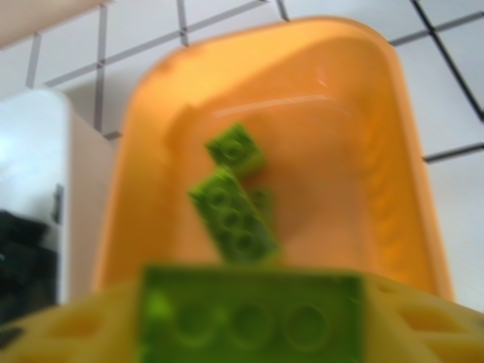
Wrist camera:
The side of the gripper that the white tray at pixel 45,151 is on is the left.
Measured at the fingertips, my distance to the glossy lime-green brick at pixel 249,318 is 0.014 meters.
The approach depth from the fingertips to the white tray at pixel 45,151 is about 0.199 meters.
